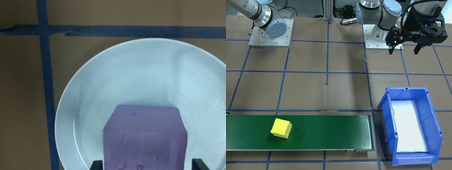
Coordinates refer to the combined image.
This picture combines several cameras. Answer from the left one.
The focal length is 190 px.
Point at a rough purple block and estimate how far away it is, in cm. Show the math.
Pixel: (144, 152)
Edges: (103, 151), (185, 152)
Span in the image = sqrt((185 - 103)**2 + (152 - 151)**2) = 82 px
Actual span ~ 5.7 cm
Depth = focal length * actual span / span in the image = 190 * 5.7 / 82 = 13.2 cm
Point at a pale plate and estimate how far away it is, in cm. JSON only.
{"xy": [164, 70], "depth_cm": 17.7}
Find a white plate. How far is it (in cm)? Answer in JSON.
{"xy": [152, 74], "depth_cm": 18.0}
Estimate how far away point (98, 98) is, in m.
0.190
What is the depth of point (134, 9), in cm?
17.1
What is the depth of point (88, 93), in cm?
18.8
